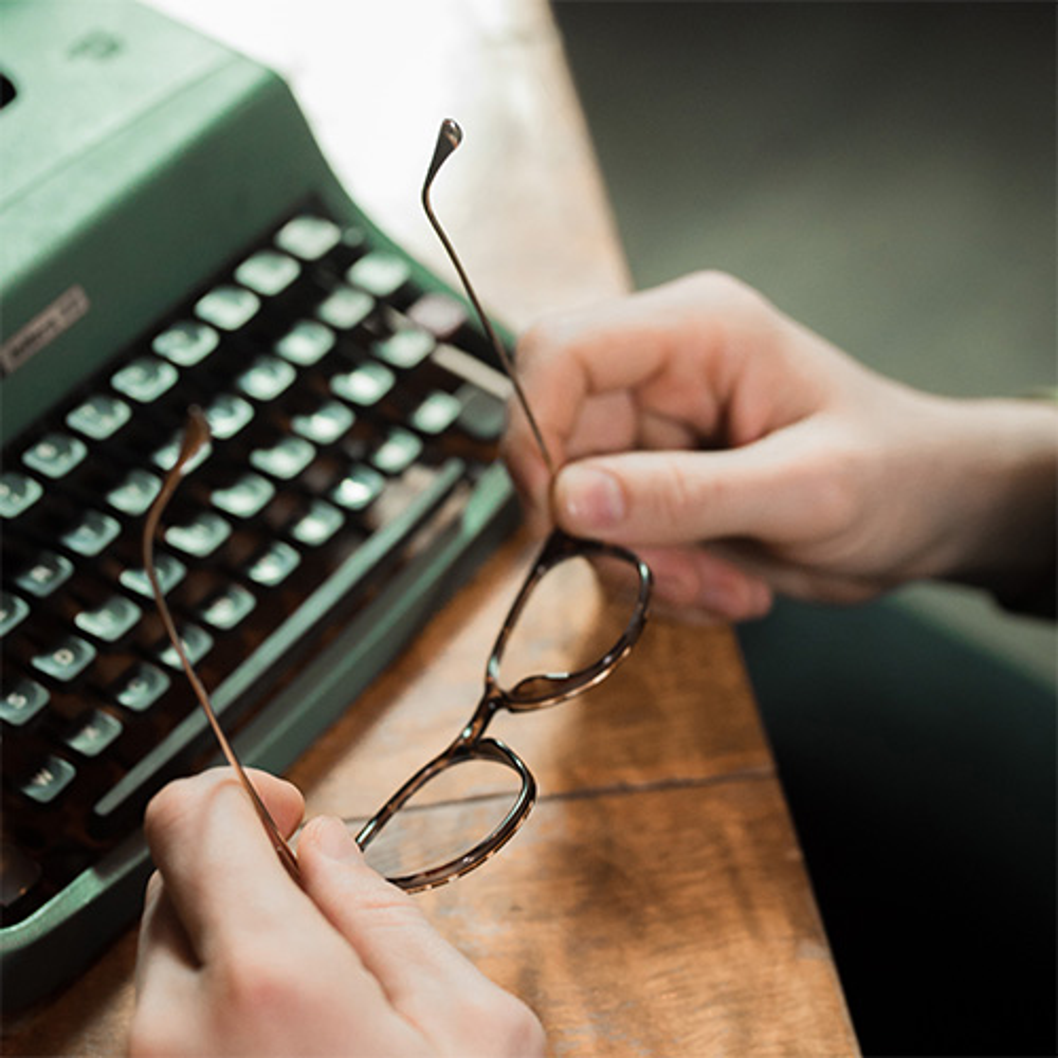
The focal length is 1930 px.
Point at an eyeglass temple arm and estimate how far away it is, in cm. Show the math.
Location: (168, 621)
Opposite edges: (189, 413), (299, 883)
Span in pixels = sqrt((299 - 189)^2 + (883 - 413)^2) = 483 px
Actual span: about 9.2 cm
Depth = focal length * actual span / span in pixels = 1930 * 9.2 / 483 = 36.8 cm
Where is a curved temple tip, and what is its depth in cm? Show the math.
Location: (443, 149)
Opposite edges: (424, 193), (455, 121)
Span in pixels = sqrt((455 - 424)^2 + (193 - 121)^2) = 78 px
Actual span: about 1.7 cm
Depth = focal length * actual span / span in pixels = 1930 * 1.7 / 78 = 42.1 cm
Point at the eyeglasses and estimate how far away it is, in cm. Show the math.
Location: (475, 754)
Opposite edges: (449, 881), (455, 125)
Span in pixels = sqrt((455 - 449)^2 + (881 - 125)^2) = 756 px
Actual span: about 18.7 cm
Depth = focal length * actual span / span in pixels = 1930 * 18.7 / 756 = 47.7 cm
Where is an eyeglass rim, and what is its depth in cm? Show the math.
Location: (481, 847)
Opposite edges: (386, 879), (521, 760)
Span in pixels = sqrt((521 - 386)^2 + (879 - 760)^2) = 180 px
Actual span: about 4.0 cm
Depth = focal length * actual span / span in pixels = 1930 * 4.0 / 180 = 42.9 cm
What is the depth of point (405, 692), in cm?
50.4
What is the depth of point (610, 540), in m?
0.500
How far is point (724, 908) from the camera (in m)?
0.461
